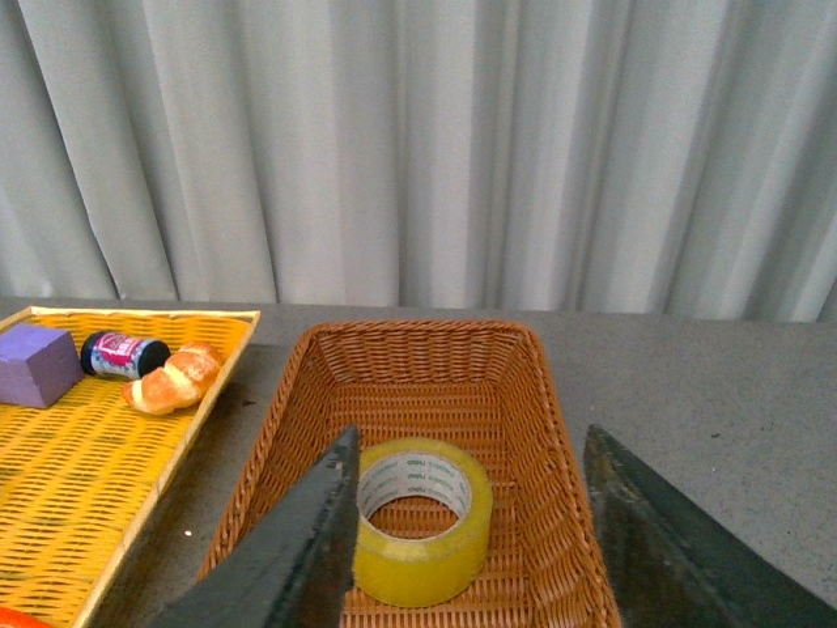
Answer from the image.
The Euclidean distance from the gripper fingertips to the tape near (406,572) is 26.7 centimetres.
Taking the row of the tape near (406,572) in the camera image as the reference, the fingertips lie above it.
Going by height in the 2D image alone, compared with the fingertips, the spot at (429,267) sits higher.
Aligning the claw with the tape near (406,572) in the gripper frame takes 1.7 centimetres to the left and 23.3 centimetres down.
